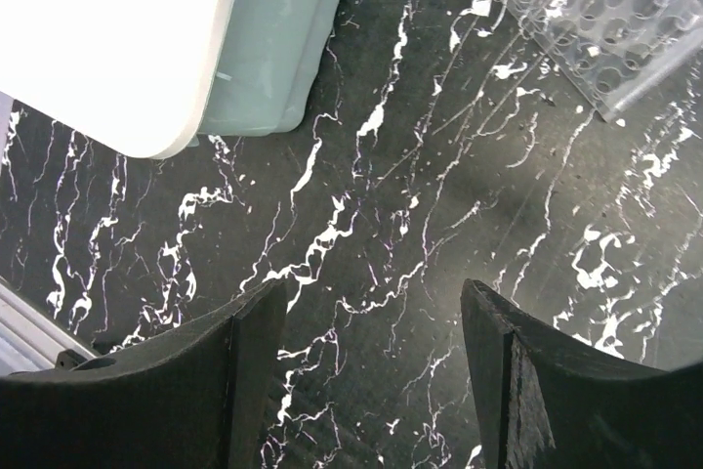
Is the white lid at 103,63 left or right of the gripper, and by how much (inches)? Left by 5.1 inches.
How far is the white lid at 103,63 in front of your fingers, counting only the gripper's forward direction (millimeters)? 115 millimeters.
